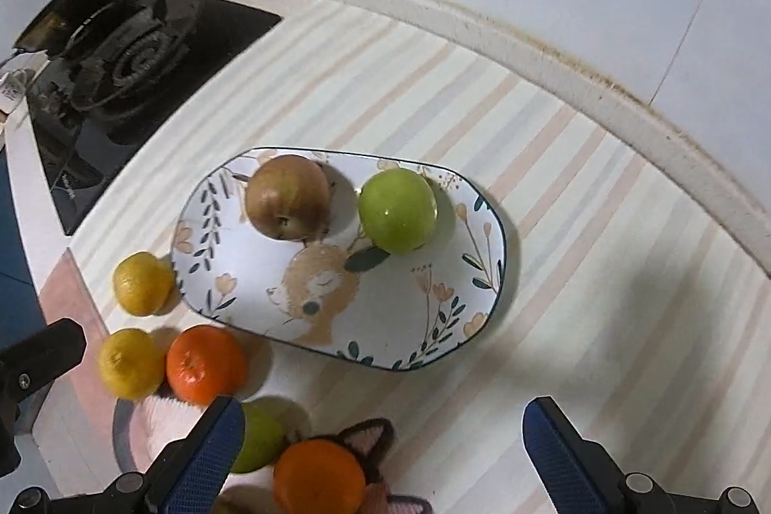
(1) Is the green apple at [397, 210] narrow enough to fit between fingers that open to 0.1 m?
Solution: yes
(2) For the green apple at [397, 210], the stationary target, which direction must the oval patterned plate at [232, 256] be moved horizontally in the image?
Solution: right
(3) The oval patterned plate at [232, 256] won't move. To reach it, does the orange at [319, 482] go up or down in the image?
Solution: up
